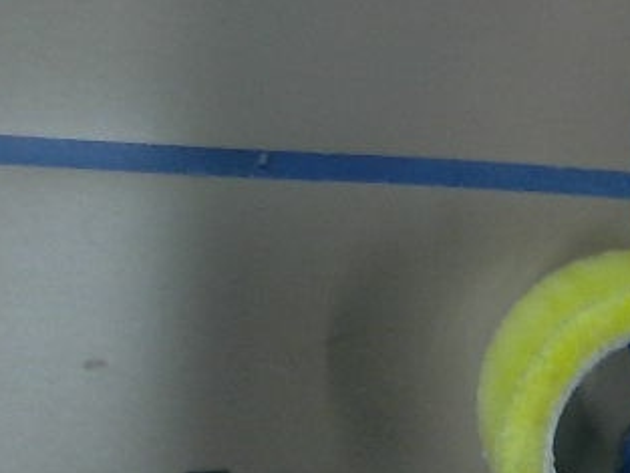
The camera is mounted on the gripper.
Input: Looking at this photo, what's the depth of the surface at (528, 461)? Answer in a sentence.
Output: The camera sees the surface at (528, 461) at a depth of 268 millimeters.
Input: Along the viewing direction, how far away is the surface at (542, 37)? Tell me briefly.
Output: The scene depth at the surface at (542, 37) is 300 millimeters.
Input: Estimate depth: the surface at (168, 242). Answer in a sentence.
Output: The range from the camera to the surface at (168, 242) is 317 millimeters.
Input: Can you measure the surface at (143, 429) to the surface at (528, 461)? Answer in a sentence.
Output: The surface at (528, 461) lies at a distance from the surface at (143, 429) of about 133 millimeters.
